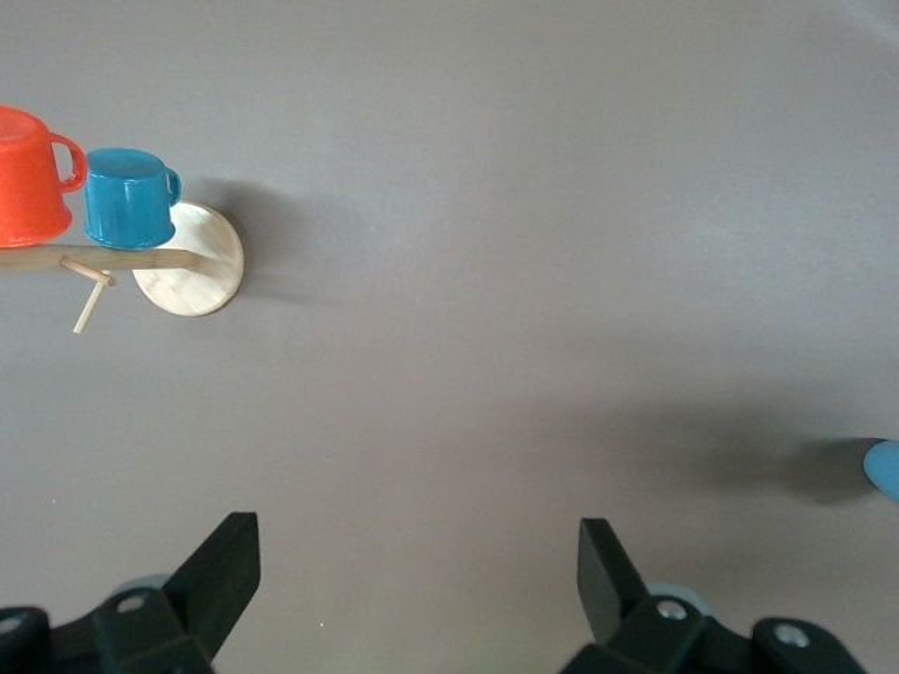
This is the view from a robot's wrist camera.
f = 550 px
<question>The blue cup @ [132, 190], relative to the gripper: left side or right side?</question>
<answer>Left</answer>
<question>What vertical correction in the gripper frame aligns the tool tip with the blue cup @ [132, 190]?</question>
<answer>16.7 centimetres up</answer>
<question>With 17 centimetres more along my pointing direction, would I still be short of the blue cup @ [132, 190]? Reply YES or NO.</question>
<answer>YES</answer>
